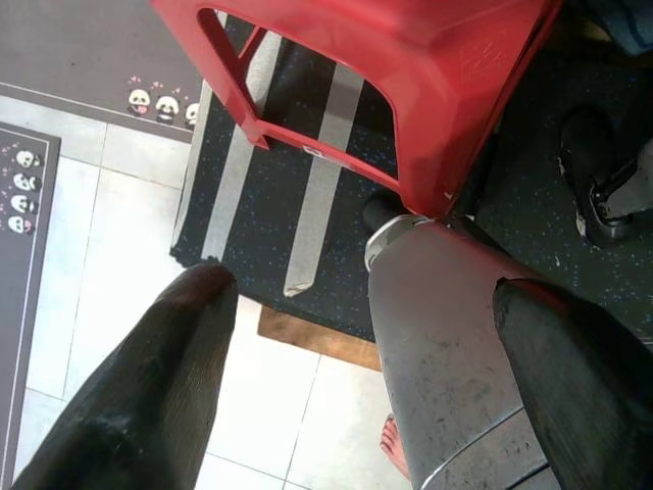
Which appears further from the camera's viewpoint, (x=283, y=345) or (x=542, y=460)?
(x=283, y=345)

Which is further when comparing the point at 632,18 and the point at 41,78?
the point at 41,78

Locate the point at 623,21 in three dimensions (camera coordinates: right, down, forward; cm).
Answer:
(36.6, -27.7, 51.6)

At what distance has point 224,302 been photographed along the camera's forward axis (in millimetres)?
87

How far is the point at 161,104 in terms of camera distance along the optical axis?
77.5cm

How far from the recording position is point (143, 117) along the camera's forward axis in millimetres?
783

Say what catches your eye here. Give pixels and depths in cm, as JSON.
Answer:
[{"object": "stool", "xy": [409, 83], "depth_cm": 24.2}]

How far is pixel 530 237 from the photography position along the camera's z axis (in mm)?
615

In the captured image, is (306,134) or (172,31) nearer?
(172,31)

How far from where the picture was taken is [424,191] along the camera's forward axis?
44.4cm

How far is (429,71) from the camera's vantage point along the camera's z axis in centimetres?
22.0

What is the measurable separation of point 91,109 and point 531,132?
78.2 centimetres

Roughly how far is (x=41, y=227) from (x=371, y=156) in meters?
0.725

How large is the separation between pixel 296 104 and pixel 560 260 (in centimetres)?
45.9

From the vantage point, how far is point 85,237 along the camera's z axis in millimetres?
857

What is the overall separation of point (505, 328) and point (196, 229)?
648 mm

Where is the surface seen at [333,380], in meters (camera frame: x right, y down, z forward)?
(0.006, 0.266, 0.812)

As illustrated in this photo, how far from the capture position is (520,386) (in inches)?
3.51
